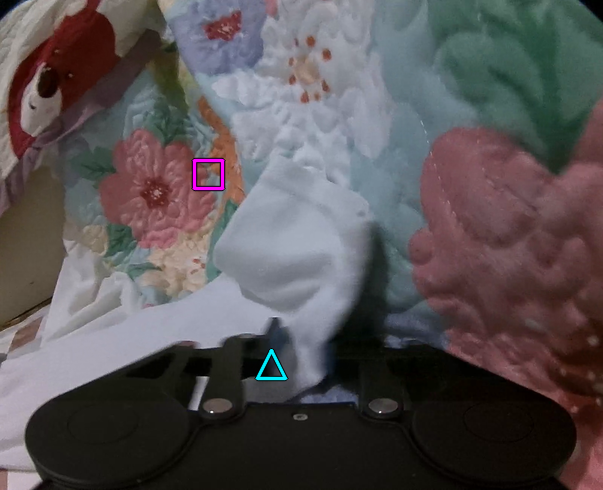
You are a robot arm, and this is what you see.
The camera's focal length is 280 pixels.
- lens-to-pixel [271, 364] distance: 8.9 centimetres.
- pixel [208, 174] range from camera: 33.1 centimetres.
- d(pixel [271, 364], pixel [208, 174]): 30.0 centimetres.
